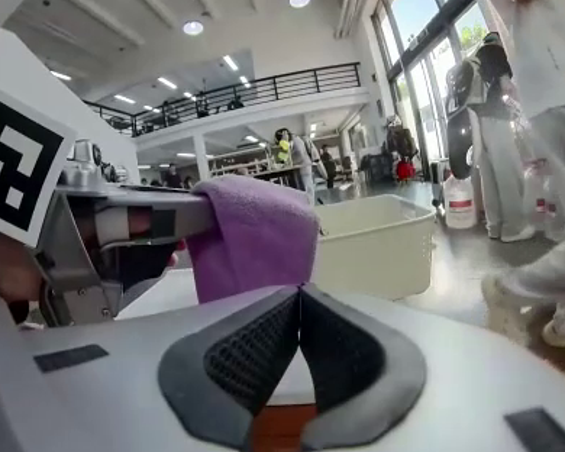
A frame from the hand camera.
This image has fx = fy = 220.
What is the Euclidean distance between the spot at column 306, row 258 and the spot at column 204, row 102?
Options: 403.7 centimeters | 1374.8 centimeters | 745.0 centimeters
745.0 centimeters

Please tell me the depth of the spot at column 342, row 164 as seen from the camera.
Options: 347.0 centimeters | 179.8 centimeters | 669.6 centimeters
669.6 centimeters

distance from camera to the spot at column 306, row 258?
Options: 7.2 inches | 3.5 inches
7.2 inches

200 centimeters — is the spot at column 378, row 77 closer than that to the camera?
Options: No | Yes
No

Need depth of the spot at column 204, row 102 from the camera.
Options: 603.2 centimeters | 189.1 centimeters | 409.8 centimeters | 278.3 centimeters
603.2 centimeters

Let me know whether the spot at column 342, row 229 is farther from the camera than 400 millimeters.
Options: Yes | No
Yes

